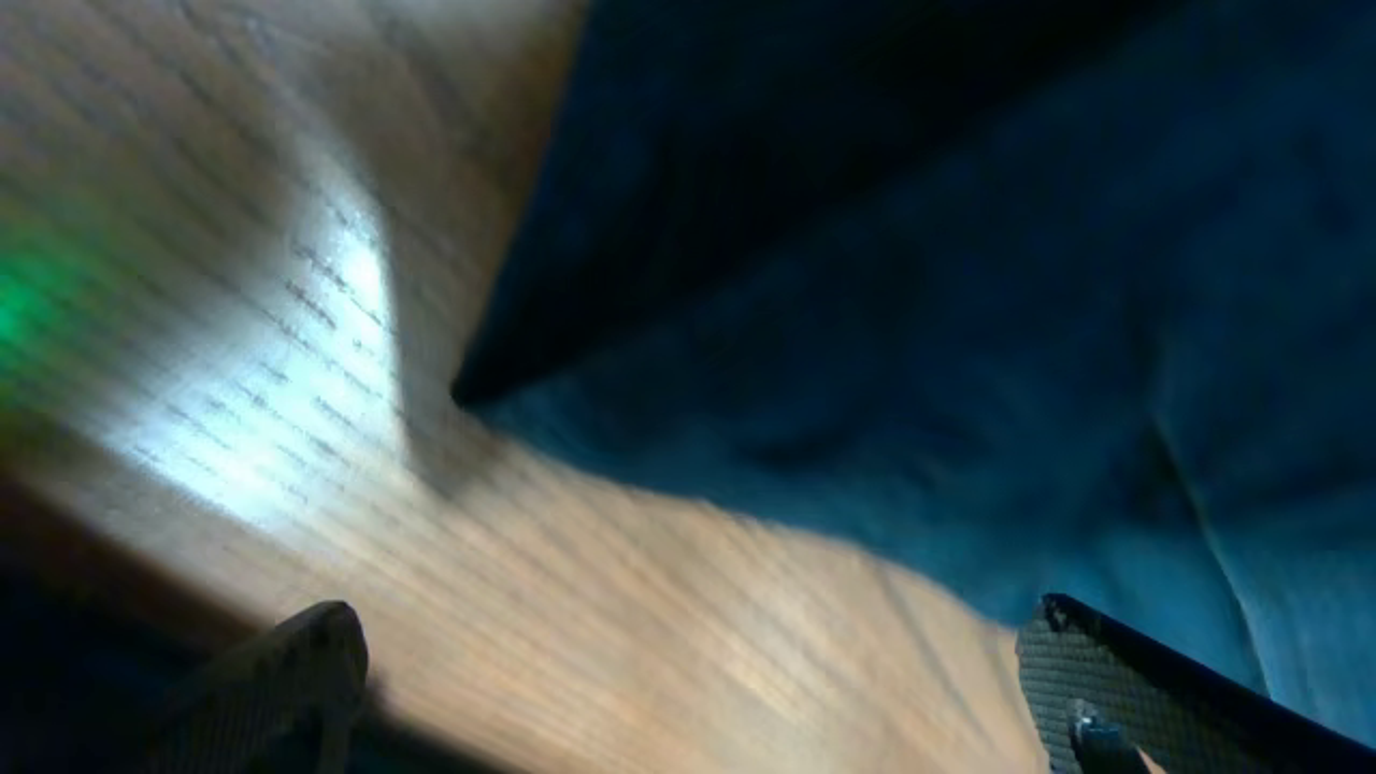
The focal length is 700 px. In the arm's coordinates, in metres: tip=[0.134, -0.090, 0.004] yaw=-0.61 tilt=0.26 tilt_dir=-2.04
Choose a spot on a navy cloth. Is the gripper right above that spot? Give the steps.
Navy cloth: at (934, 299)
Spot straight below the gripper: (683, 518)
Offset right in the picture ≈ 0.030 m
Offset up in the picture ≈ 0.041 m
Picture right, in the arm's axes = (cos(yaw), sin(yaw)) = (cos(-0.61), sin(-0.61)) = (0.820, -0.573)
Picture up, in the arm's axes = (-sin(yaw), cos(yaw)) = (0.573, 0.820)
Move = offset right × picture right + offset up × picture up = 0.030 × (0.820, -0.573) + 0.041 × (0.573, 0.820) = (0.048, 0.016) m
Target = tip + move = (0.134, -0.090) + (0.048, 0.016) = (0.182, -0.074) m
Length of the move = √(0.048² + 0.016²) = 0.051 m
Lined up (within 0.02 m)? 0.051 ≥ 0.02, so no
